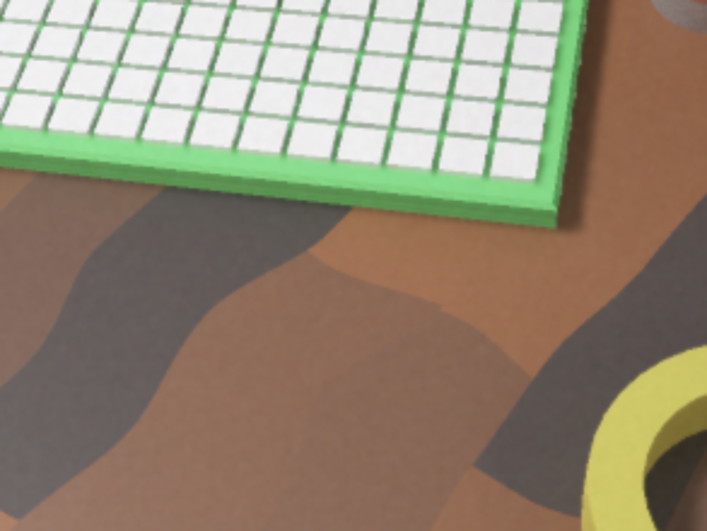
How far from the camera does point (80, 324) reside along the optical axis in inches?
20.73

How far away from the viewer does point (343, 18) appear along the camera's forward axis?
0.59 metres

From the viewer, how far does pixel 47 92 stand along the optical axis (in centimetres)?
57.7

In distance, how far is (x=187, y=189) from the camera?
563mm

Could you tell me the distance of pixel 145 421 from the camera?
0.50 metres

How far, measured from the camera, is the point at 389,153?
550 millimetres
